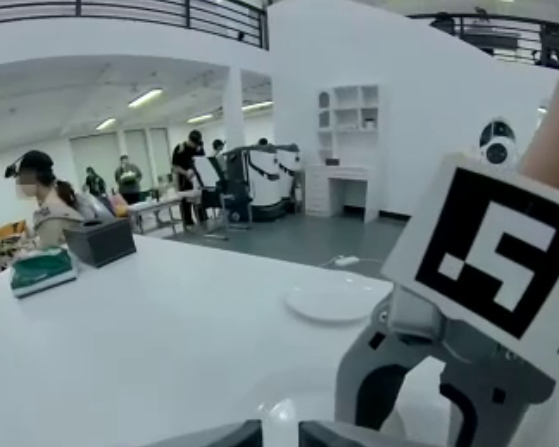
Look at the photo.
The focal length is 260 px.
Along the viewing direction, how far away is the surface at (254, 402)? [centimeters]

20.1 centimeters

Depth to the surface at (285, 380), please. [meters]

0.227 meters

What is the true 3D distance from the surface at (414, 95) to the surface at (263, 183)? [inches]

87.2 inches

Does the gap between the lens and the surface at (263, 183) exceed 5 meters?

no

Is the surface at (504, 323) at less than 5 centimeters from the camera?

no

